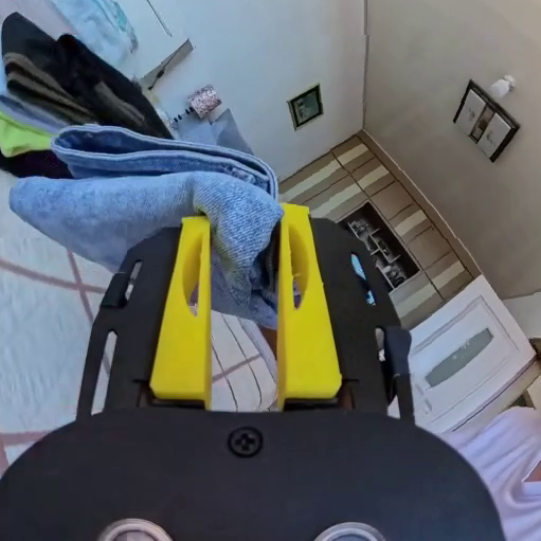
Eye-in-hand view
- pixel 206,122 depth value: 8 ft
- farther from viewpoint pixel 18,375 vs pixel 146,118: pixel 146,118
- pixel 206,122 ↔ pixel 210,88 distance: 1 ft
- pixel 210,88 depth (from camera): 7 ft
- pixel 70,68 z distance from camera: 1 ft
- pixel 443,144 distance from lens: 9 ft
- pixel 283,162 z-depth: 13 ft
